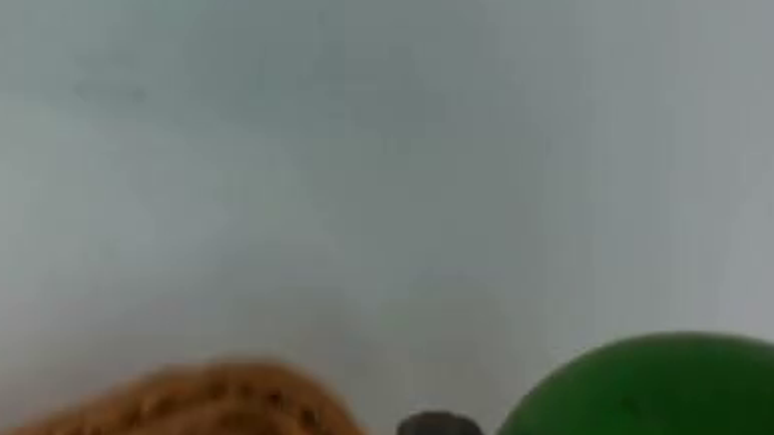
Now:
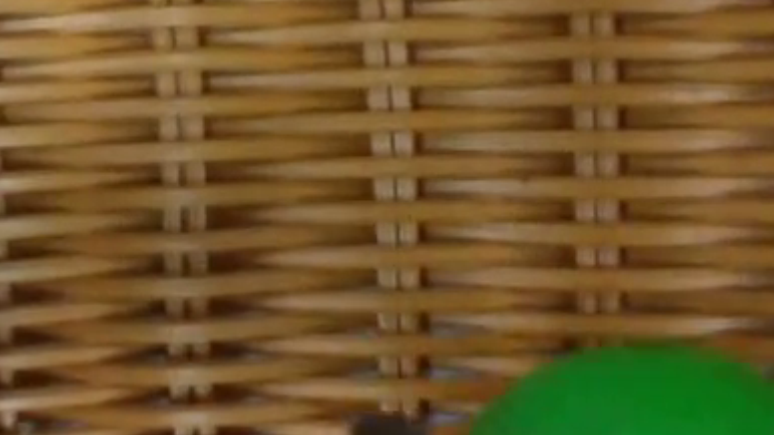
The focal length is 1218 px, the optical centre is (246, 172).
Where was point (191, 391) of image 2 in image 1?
out of view
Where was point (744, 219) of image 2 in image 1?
out of view
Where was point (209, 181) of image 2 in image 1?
out of view
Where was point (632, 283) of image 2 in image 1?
out of view
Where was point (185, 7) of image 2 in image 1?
out of view
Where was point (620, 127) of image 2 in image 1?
out of view
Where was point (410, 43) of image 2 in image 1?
out of view
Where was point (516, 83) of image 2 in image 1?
out of view
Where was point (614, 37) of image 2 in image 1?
out of view
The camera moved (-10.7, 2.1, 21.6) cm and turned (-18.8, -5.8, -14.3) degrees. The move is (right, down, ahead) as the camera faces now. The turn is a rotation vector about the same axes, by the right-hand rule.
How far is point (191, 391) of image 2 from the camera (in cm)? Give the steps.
Match in image 1: out of view, so can't triangulate
Depth ≈ 15.9 cm
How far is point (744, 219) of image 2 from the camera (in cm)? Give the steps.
Match in image 1: out of view, so can't triangulate
Depth ≈ 15.0 cm
